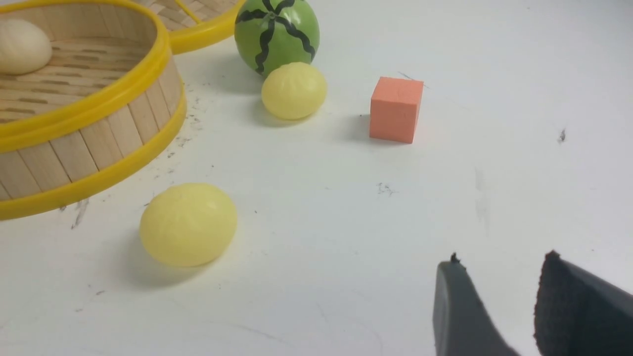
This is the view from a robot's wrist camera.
* **estimated width of the orange cube at pixel column 396, row 98 (m):** 0.035
* **the striped watermelon ball at pixel column 275, row 22 z-depth (m):** 0.363
